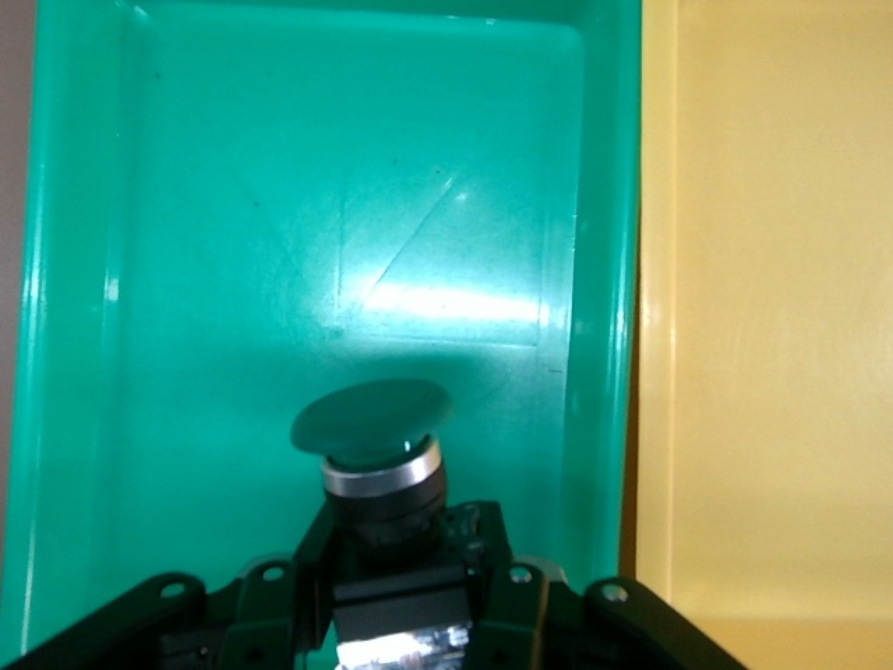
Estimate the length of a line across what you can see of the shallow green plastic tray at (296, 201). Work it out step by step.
Real size ≈ 24.7 cm
Edge pixels: (23, 330), (629, 330)
Size in the image = 629 - 23 = 606 px
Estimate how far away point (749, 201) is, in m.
0.25
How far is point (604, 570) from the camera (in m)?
0.22
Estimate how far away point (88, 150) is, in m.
0.23
